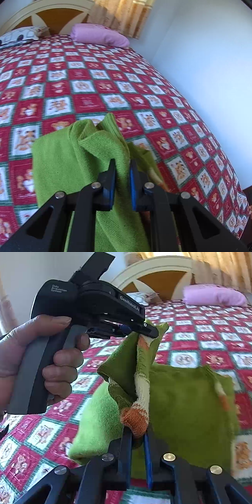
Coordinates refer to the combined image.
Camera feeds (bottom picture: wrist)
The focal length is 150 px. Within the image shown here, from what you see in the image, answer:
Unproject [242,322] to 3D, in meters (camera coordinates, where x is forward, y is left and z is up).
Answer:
(0.584, -0.593, 0.303)

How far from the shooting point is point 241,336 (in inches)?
17.98

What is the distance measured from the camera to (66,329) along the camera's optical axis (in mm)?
144

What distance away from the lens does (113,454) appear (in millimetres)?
80

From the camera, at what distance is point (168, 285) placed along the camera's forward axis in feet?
4.594

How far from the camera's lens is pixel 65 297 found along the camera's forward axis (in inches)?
4.54

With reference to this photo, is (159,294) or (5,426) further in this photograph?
(159,294)

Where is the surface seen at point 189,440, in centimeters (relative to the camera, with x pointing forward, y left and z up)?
(18.6, -8.7, -8.5)

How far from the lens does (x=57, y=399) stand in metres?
0.148

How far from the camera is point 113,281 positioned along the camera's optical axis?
156.5 cm

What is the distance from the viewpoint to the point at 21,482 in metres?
0.191

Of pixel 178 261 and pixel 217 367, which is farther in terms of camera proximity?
pixel 178 261

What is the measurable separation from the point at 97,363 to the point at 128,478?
464 millimetres

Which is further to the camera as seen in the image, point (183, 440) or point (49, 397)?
point (183, 440)

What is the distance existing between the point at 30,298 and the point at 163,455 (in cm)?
202.1

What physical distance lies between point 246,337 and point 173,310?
64.8 cm

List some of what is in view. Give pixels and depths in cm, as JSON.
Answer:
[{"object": "headboard", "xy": [159, 273], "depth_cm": 135.8}, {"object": "garment", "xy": [184, 405], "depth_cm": 23.7}]

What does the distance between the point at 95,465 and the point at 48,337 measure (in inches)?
4.90
